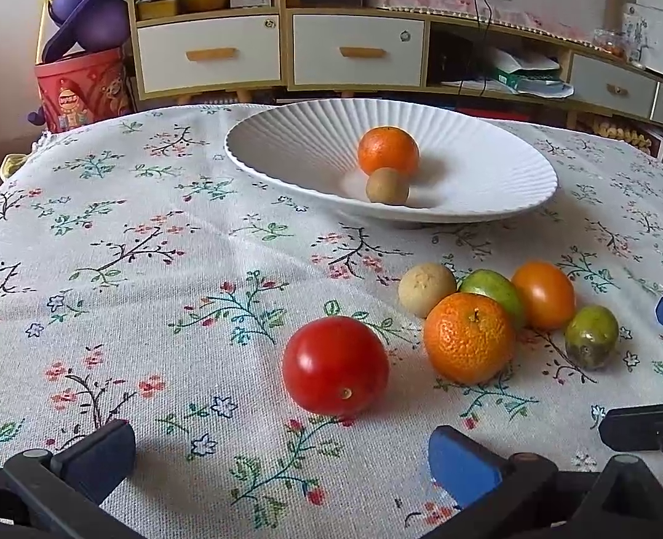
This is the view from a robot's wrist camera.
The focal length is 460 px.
Is the distance from the camera to the small brown fruit @ (385, 186) greater than the distance to the red tomato @ (335, 365)?
Yes

Has the orange tomato @ (543, 295) got more than 30 centimetres of space between it and the camera?
No

what is distance of the beige fruit @ (425, 288) to the camera
A rough figure will do. Use a full sentence.
Relative to the camera, the beige fruit @ (425, 288) sits at a depth of 20 centimetres.

Distance of the floral tablecloth @ (149, 295) from the lens? A rough figure will do. Use a full sentence.
From the viewpoint of this photo, the floral tablecloth @ (149, 295) is 20 centimetres away.

For this photo, is the green-yellow fruit @ (591, 336) or the white ribbed plate @ (296, 146) closer to the camera? Use a full sentence.
Of the green-yellow fruit @ (591, 336) and the white ribbed plate @ (296, 146), the one in front from the camera's view is the green-yellow fruit.

Is the surface at (630, 439) farther from the camera than the surface at (479, 80), or is it the other way around? Use a full sentence.
Between the surface at (630, 439) and the surface at (479, 80), the greater distance from the camera belongs to the surface at (479, 80).

Okay, the mandarin @ (389, 148) versus the green fruit @ (494, 286): which one's closer to the camera? Use a full sentence.
Between the mandarin @ (389, 148) and the green fruit @ (494, 286), the one closer to the camera is the green fruit.

